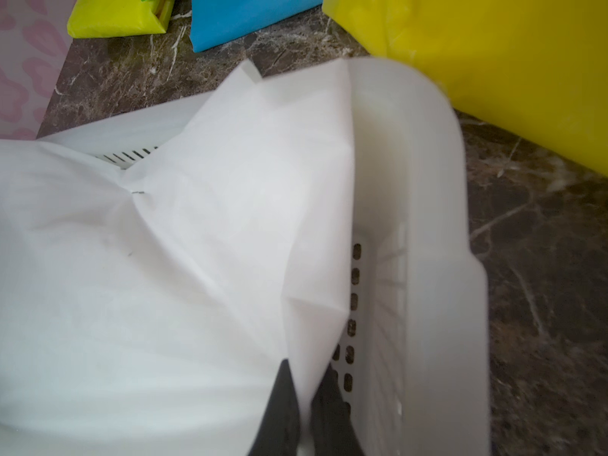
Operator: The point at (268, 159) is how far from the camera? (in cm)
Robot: 8.9 cm
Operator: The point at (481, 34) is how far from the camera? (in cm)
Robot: 15.1 cm
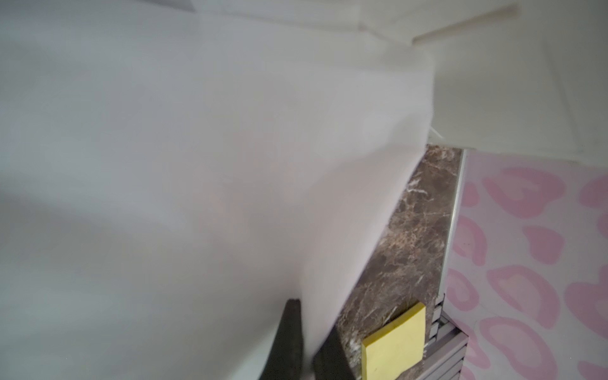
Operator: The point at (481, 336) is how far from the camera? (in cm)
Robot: 30.0 cm
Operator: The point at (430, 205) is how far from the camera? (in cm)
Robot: 18.1 cm
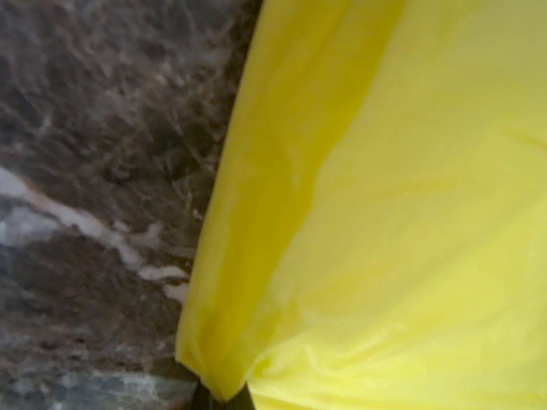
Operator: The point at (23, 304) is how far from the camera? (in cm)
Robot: 6.2 cm
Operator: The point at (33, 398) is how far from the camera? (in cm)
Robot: 7.1 cm
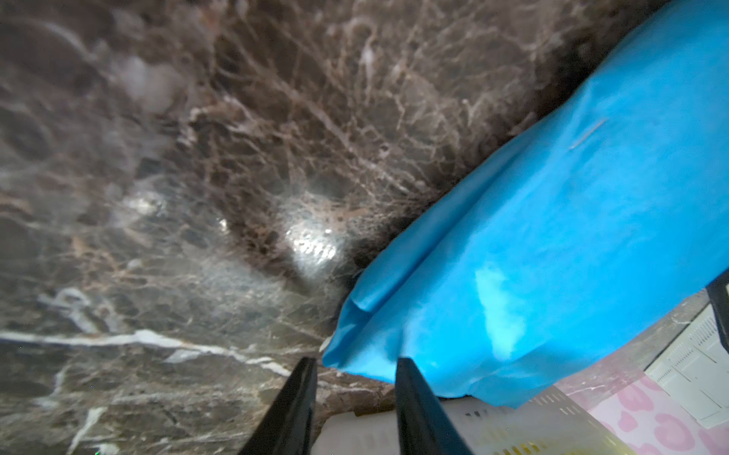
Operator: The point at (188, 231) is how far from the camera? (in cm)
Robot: 7.6 cm
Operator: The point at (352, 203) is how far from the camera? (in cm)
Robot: 8.7 cm
